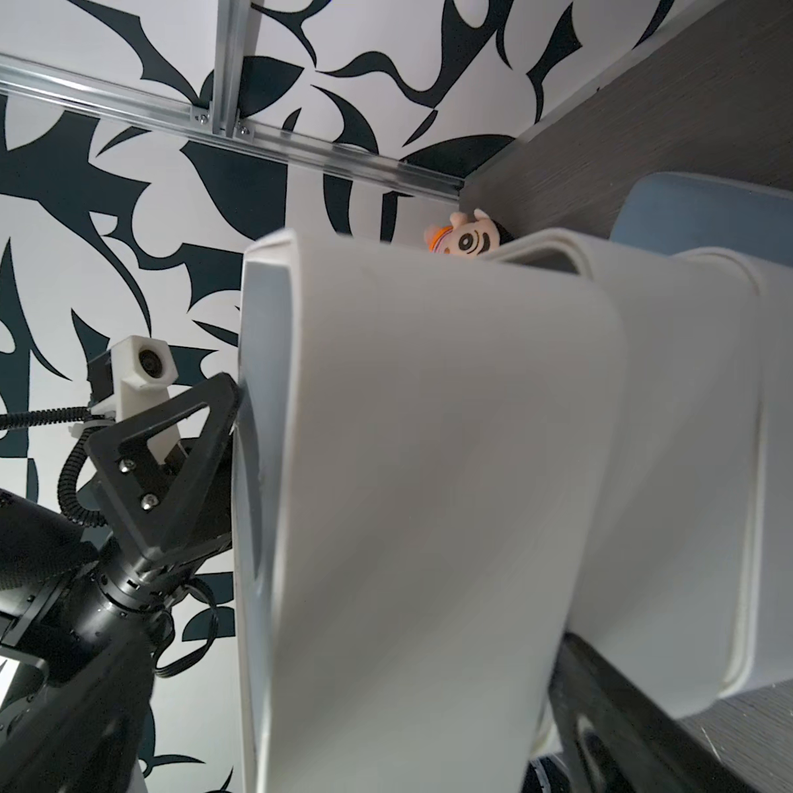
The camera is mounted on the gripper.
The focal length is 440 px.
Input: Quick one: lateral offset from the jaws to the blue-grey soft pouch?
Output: 28.0 cm to the right.
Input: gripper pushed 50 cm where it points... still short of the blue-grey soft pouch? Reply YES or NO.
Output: NO.
